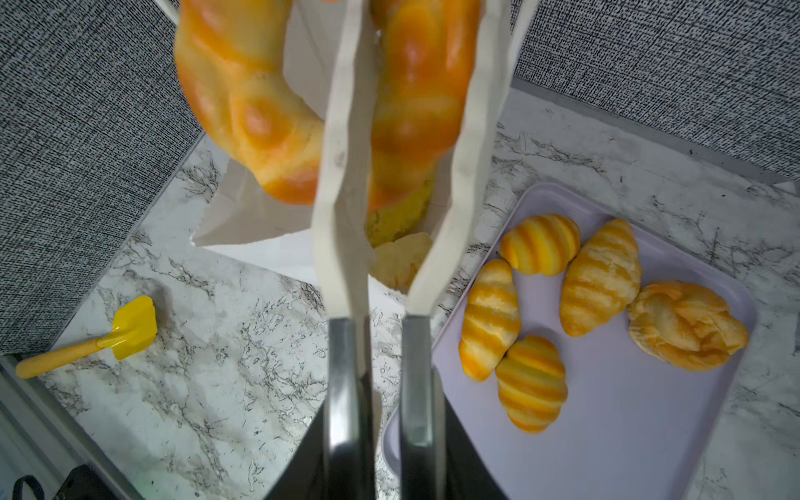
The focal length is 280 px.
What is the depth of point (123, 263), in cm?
44.0
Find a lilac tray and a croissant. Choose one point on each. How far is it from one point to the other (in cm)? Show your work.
Lilac tray: at (623, 445), depth ≈ 29.4 cm
Croissant: at (604, 273), depth ≈ 29.5 cm
Gap in the image plane ≈ 17.0 cm
Depth gap = 29.5 - 29.4 = 0.1 cm
Total distance = √(gap in the image plane² + depth gap²) = √(17.0² + 0.1²) = 17.0 cm
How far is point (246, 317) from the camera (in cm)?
39.1
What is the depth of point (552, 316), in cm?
33.4
